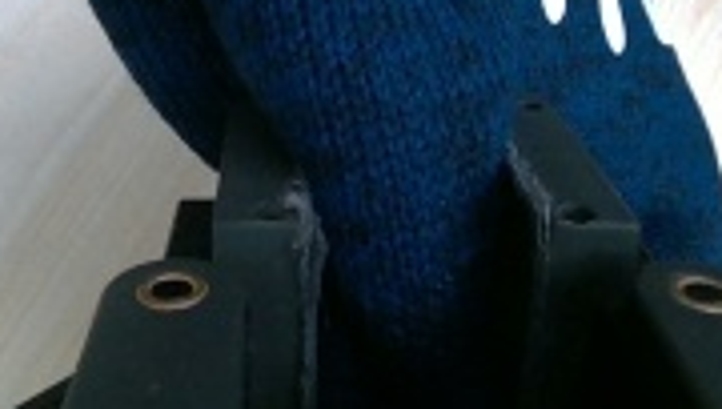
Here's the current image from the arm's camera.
Q: How much distance separates the camera from the spot at (483, 270), in metres? Round it.
A: 0.09 m.
Q: Compute the depth difference, the spot at (663, 194) minus the spot at (495, 294). I need it in metres. Round it.
A: 0.05 m.
Q: Looking from the camera, how much further away is the spot at (78, 102) than the spot at (358, 302), in metres? Round it.
A: 0.16 m.
Q: In three-dimensional space, how far apart are the spot at (663, 194) and the spot at (495, 294), in metres? Round it.
A: 0.06 m.
Q: Which is farther out, the garment at (403, 22) or the spot at (579, 54)?
A: The spot at (579, 54).
Q: Is the spot at (2, 62) out past 0.5 m from the camera?
A: No.
Q: Tell me the distance between the spot at (358, 302) and the spot at (78, 102). I need it in metres. Round it.
A: 0.19 m.
